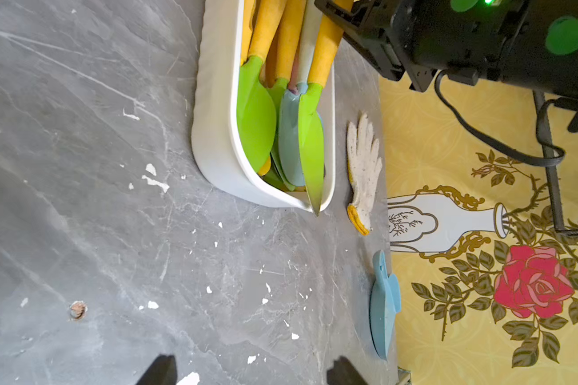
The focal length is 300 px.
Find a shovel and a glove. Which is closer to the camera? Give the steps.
Shovel: at (311, 144), depth ≈ 29.6 cm
Glove: at (363, 168), depth ≈ 55.8 cm
Depths: 29.6 < 55.8
Answer: shovel
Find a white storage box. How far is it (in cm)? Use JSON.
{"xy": [215, 131], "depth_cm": 22.3}
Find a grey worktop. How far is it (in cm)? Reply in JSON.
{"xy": [2, 177], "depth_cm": 16.1}
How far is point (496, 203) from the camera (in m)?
0.606
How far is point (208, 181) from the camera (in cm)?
26.6
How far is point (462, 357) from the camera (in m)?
0.609
